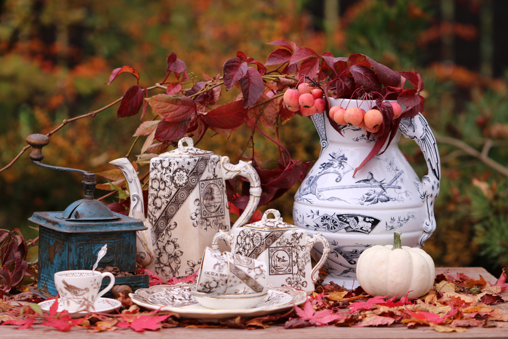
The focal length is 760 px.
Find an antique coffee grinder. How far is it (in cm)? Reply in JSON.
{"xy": [83, 233], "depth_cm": 104.3}
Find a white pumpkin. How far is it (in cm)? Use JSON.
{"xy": [395, 270], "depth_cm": 106.5}
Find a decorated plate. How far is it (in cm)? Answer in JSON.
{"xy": [194, 310], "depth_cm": 97.1}
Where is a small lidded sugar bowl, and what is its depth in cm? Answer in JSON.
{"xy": [279, 250], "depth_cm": 108.6}
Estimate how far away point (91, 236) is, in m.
1.050
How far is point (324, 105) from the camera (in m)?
1.151
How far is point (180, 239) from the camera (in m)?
1.151
